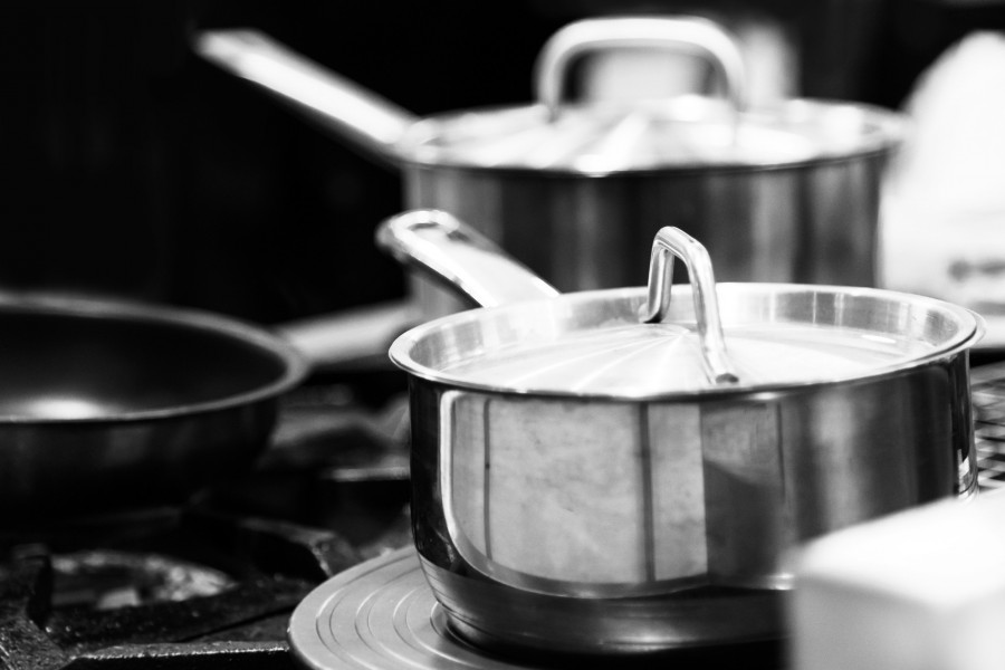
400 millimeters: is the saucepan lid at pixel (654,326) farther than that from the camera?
yes

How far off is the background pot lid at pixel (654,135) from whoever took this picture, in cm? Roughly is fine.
around 88 centimeters

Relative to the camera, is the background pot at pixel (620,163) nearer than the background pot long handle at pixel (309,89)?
yes

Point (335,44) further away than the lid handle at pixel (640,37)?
yes

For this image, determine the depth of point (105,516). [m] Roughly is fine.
around 0.76 meters

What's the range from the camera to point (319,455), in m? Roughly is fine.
around 0.91 meters

